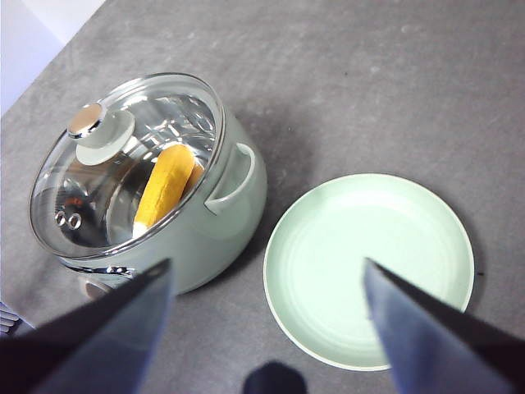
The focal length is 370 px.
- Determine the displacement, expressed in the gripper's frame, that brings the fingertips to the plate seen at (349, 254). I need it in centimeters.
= right 8.6, down 12.9, forward 22.9
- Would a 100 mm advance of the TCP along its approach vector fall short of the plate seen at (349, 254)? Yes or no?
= Yes.
